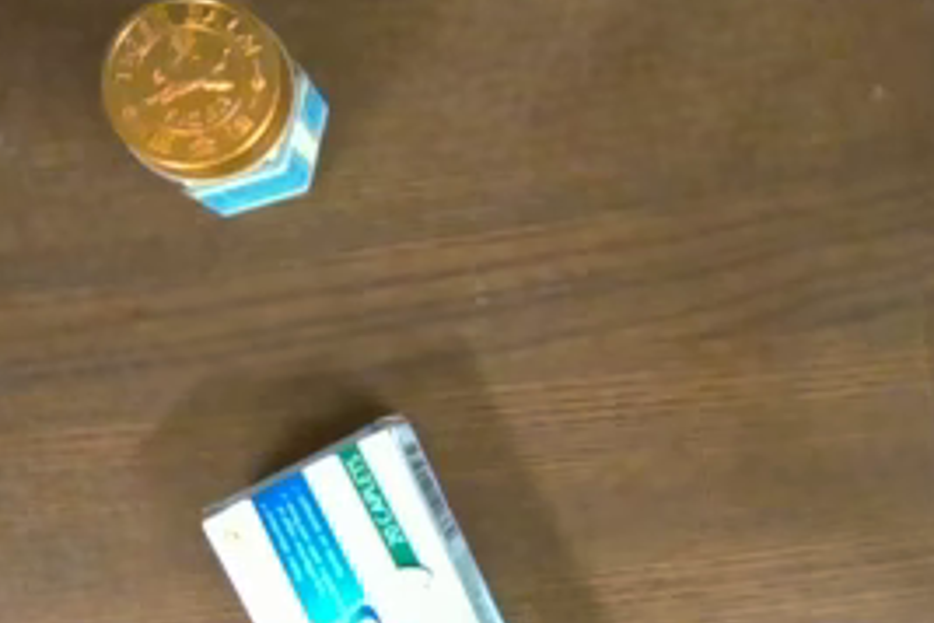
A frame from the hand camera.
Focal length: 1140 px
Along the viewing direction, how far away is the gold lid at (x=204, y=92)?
242 millimetres

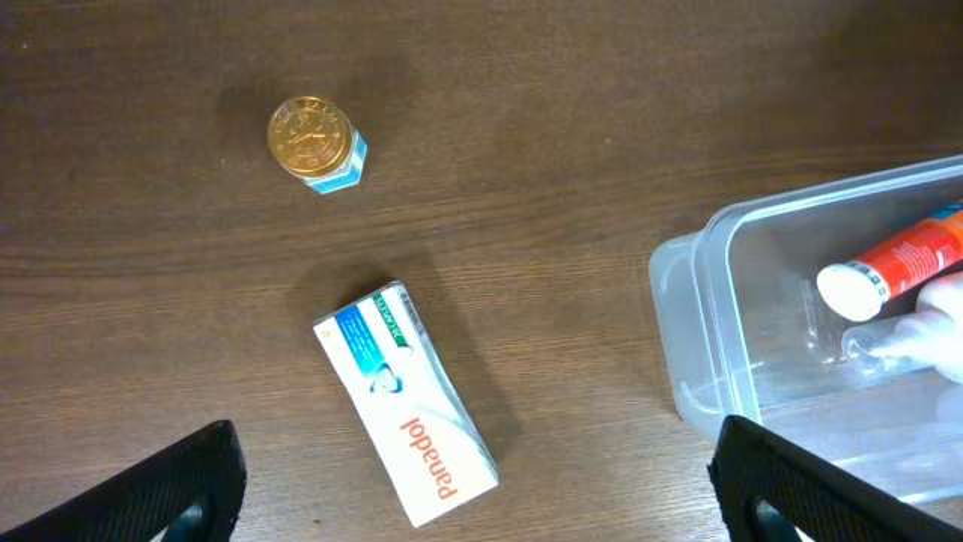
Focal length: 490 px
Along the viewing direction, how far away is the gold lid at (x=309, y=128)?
237 millimetres

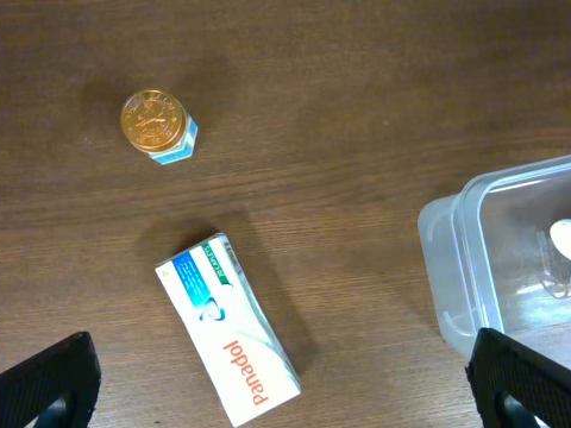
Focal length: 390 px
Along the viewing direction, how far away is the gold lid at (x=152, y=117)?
241 millimetres

